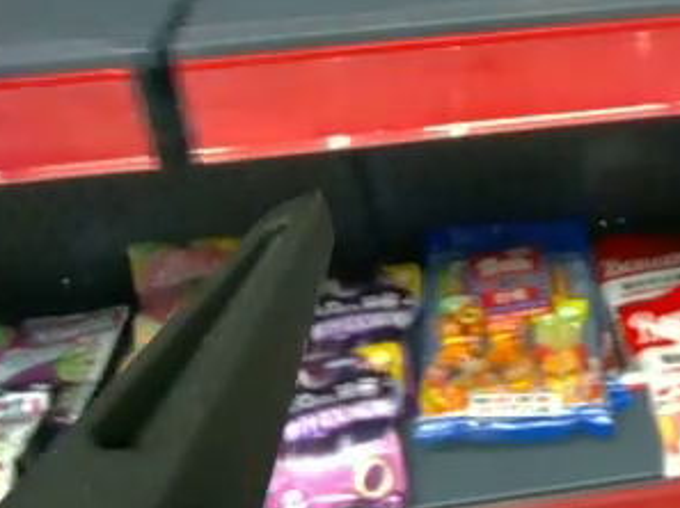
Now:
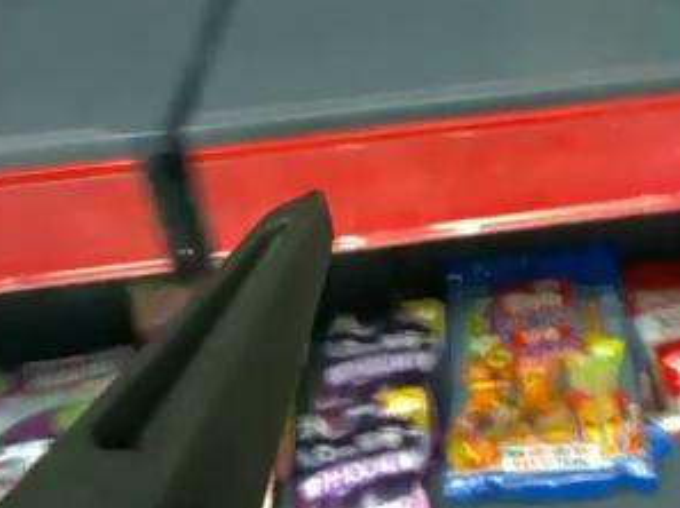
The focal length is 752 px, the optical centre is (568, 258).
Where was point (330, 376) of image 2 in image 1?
[314, 333]
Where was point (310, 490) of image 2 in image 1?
[290, 433]
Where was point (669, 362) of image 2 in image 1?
[631, 322]
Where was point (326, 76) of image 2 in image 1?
[293, 6]
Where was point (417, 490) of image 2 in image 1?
[390, 434]
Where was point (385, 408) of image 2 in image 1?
[363, 361]
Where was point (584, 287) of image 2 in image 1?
[554, 254]
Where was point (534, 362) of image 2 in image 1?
[503, 320]
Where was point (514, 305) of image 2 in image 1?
[486, 269]
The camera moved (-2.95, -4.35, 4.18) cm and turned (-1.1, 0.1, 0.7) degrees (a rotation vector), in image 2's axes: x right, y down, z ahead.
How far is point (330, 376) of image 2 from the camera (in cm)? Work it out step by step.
Match in image 1: (314, 333)
Lens distortion: small
With the camera's turn undone = (314, 333) rotated by (1.1, -0.1, -0.7) degrees = (314, 322)
Parallax in y = 322 - 376 = -54 px
Pixels from centre = 322 - 258 = 64 px
Depth = (focal length × move down - pixels from centre × move ahead) / parallax = (752 × (-4.35) - 64 × 4.18) / (-54) = (-3271.2 - 267.52) / (-54) = -3538.72 / (-54) = 65.5 cm
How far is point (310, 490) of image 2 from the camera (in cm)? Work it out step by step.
Match in image 1: (290, 433)
Lens distortion: small
With the camera's turn undone = (290, 433) rotated by (1.1, -0.1, -0.7) degrees = (292, 421)
Parallax in y = 421 - 490 = -69 px
Pixels from centre = 421 - 258 = 163 px
Depth = (focal length × move down - pixels from centre × move ahead) / parallax = (752 × (-4.35) - 163 × 4.18) / (-69) = (-3271.2 - 681.34) / (-69) = -3952.54 / (-69) = 57.3 cm
